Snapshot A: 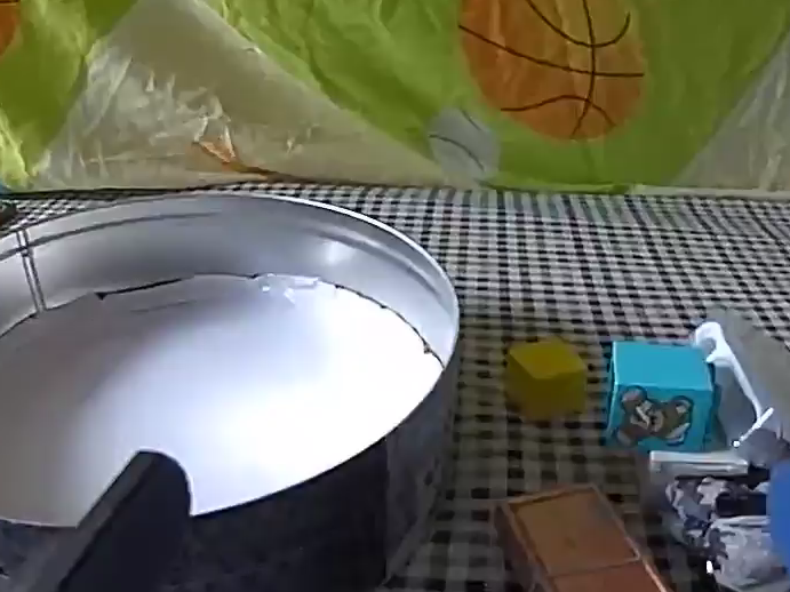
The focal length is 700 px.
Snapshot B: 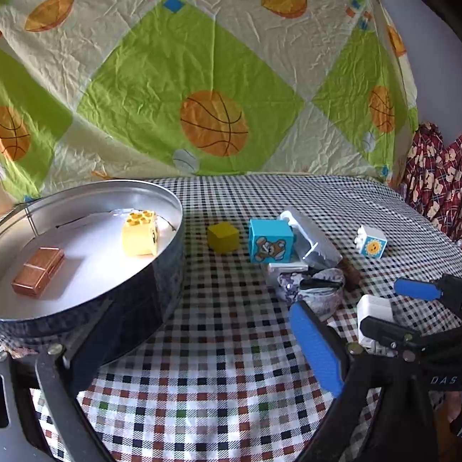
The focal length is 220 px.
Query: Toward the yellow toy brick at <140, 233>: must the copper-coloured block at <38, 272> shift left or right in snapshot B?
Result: right
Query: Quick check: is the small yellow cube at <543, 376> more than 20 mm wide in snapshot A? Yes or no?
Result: Yes.
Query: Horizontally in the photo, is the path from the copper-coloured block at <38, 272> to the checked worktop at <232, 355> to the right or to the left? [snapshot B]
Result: right
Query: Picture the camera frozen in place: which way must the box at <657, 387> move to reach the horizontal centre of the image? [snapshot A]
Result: left
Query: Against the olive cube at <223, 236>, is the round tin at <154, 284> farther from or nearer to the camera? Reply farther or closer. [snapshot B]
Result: closer
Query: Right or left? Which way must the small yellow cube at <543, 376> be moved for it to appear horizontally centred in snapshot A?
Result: left
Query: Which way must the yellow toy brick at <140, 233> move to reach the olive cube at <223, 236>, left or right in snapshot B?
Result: right
